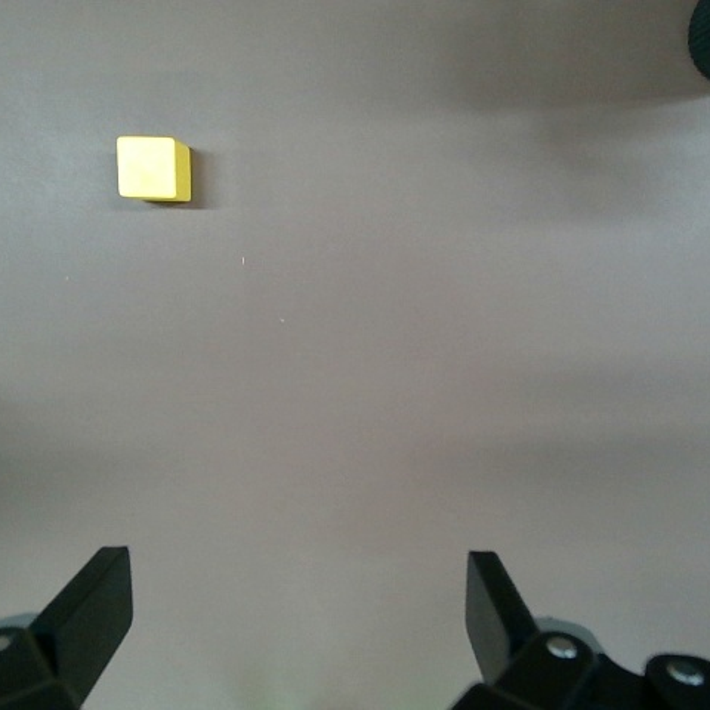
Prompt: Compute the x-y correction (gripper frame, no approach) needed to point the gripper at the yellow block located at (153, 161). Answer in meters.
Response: The gripper should go 0.147 m left and 0.187 m up.

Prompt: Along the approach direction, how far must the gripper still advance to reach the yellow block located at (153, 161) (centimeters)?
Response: 34.6 cm or so.

